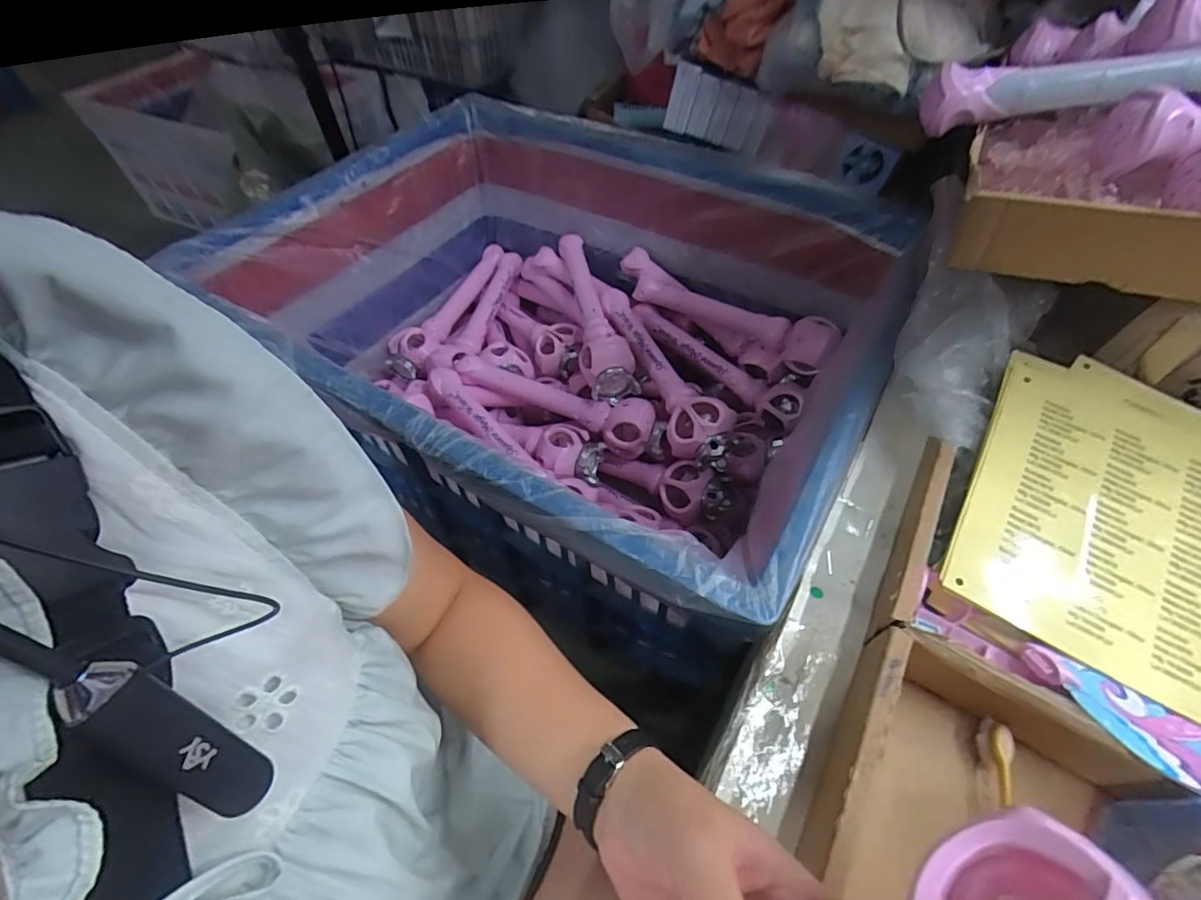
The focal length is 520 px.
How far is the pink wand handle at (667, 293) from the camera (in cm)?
84.5
